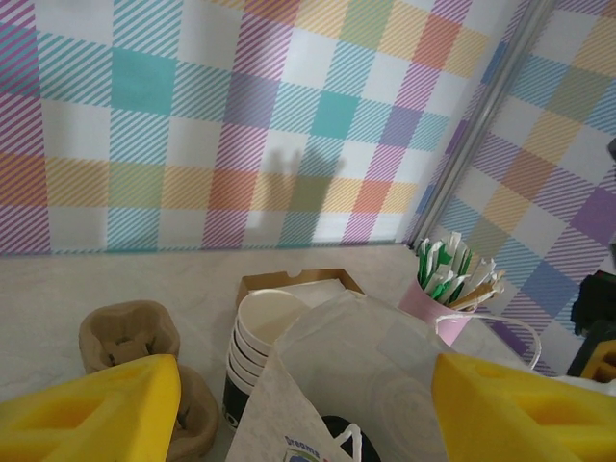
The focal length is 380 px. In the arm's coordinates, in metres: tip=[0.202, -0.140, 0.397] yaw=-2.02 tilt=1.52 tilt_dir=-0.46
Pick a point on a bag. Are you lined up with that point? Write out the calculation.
Bag: at (356, 375)
Where the gripper would land if it went straight down: below the picture
Error right in the picture ≈ 0.114 m
Error up in the picture ≈ 0.189 m
Picture right, in the arm's axes = (cos(yaw), sin(yaw)) = (cos(-2.02), sin(-2.02)) = (-0.434, -0.901)
Picture up, in the arm's axes = (-sin(yaw), cos(yaw)) = (0.901, -0.434)
Move = error right × picture right + error up × picture up = 0.114 × (-0.434, -0.901) + 0.189 × (0.901, -0.434) = (0.121, -0.185) m
New position = tip + move = (0.202, -0.140) + (0.121, -0.185) = (0.323, -0.325) m
Distance to move = √(0.121² + (-0.185)²) = 0.221 m
Lined up (within 0.02 m)? 0.221 ≥ 0.02, so no
